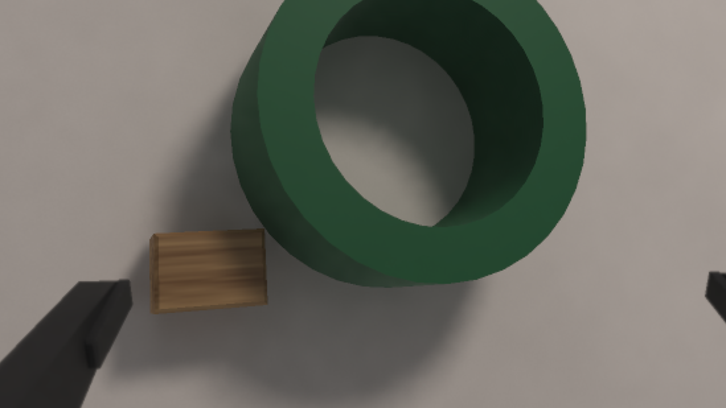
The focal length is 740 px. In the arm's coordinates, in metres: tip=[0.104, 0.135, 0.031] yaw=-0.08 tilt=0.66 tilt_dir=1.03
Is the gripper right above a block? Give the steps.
Block: at (206, 270)
Spot straight below the gripper: (272, 295)
Gap right in the image ≈ -0.024 m
Gap up in the image ≈ 0.008 m
Image right, in the arm's axes = (cos(yaw), sin(yaw)) = (cos(-0.08), sin(-0.08)) = (0.997, -0.080)
Image up, in the arm's axes = (-sin(yaw), cos(yaw)) = (0.080, 0.997)
Move = gap right · image right + gap up · image up = -0.024 · (0.997, -0.080) + 0.008 · (0.080, 0.997) = (-0.023, 0.010) m
New position = tip + move = (0.104, 0.135) + (-0.023, 0.010) = (0.081, 0.145) m
Length of the move = √((-0.023)² + 0.010²) = 0.025 m
Lined up (within 0.02 m)? 0.025 ≥ 0.02, so no
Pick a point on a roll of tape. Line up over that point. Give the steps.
Roll of tape: at (491, 77)
Spot straight below the gripper: (272, 295)
Gap right in the image ≈ 0.072 m
Gap up in the image ≈ 0.075 m
Image right, in the arm's axes = (cos(yaw), sin(yaw)) = (cos(-0.08), sin(-0.08)) = (0.997, -0.080)
Image up, in the arm's axes = (-sin(yaw), cos(yaw)) = (0.080, 0.997)
Move = gap right · image right + gap up · image up = 0.072 · (0.997, -0.080) + 0.075 · (0.080, 0.997) = (0.078, 0.069) m
New position = tip + move = (0.104, 0.135) + (0.078, 0.069) = (0.182, 0.204) m
Length of the move = √(0.078² + 0.069²) = 0.104 m
Lined up already (within 0.02 m)? 0.104 ≥ 0.02, so no
